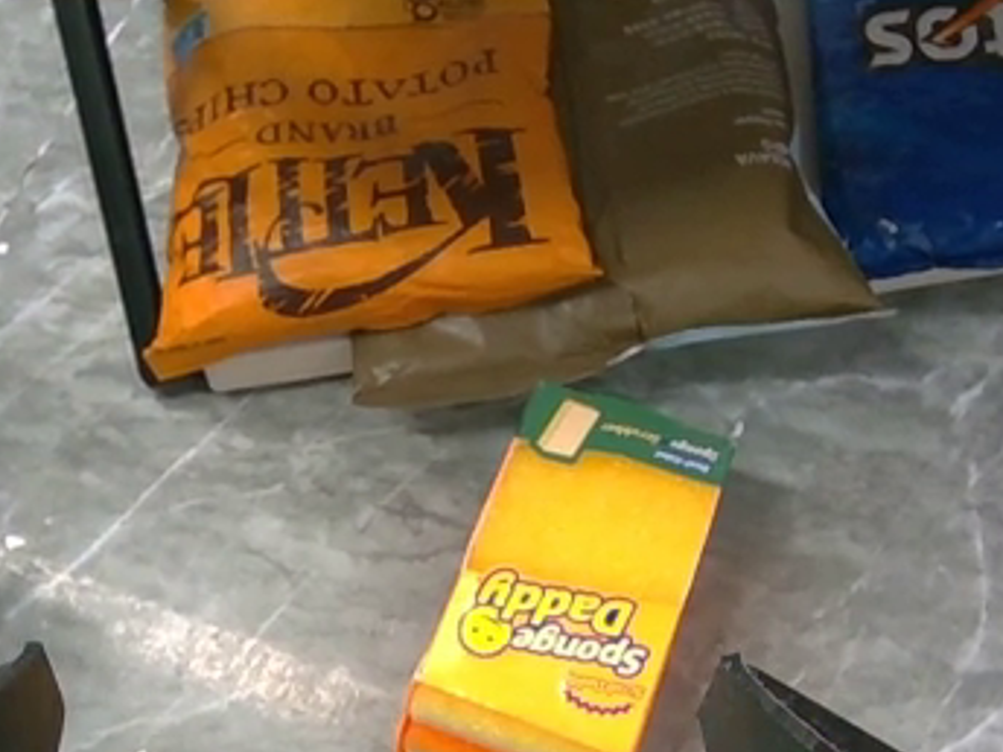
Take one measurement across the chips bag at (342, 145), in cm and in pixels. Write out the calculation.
Physical span ≈ 14.5 cm
Endpoints: (180, 174), (553, 108)
Span in pixels = √((553 - 180)² + (174 - 108)²) = 379 px
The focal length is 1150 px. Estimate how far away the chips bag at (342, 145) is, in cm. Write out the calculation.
Distance = focal length × physical span / span in pixels = 1150 × 14.5 / 379 = 44.0 cm
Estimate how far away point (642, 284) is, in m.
0.416
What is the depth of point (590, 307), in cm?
41.8
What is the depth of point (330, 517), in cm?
45.3
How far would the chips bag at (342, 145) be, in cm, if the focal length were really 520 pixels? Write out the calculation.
Distance = focal length × physical span / span in pixels = 520 × 14.5 / 379 = 19.9 cm
